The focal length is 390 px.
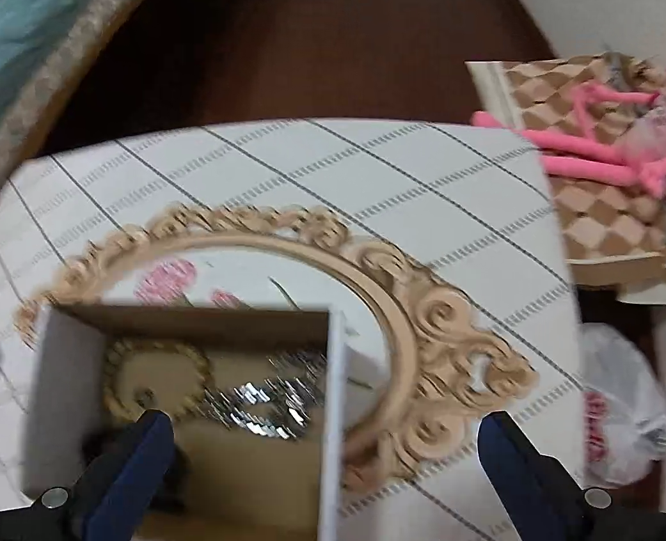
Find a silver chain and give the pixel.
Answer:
(263, 407)

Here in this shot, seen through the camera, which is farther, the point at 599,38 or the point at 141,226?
the point at 599,38

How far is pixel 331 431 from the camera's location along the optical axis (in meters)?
0.15

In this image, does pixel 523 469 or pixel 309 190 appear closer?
pixel 523 469

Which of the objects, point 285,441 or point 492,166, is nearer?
point 285,441

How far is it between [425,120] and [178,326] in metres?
0.86

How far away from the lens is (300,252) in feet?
0.88

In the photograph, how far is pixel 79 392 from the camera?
0.689 feet

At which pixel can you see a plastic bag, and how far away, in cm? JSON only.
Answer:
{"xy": [622, 414], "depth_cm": 43.1}

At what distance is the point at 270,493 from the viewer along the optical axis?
0.20 metres

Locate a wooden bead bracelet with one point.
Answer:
(154, 378)

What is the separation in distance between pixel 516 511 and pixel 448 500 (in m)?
0.14

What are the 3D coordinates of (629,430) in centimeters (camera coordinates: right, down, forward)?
(43.2, 21.9, 41.5)

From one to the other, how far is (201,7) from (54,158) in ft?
4.38

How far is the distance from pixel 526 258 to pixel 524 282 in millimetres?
19

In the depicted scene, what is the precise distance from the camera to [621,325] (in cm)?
59.9

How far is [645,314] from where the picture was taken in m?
0.59

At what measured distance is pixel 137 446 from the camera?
83 millimetres

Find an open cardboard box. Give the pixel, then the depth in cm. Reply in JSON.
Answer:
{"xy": [62, 382], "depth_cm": 19.5}

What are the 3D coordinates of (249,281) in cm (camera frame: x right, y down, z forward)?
(-5.6, 0.7, 26.2)

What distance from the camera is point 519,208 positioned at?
0.27 m

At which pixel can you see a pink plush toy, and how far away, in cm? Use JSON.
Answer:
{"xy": [615, 125], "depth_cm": 56.7}
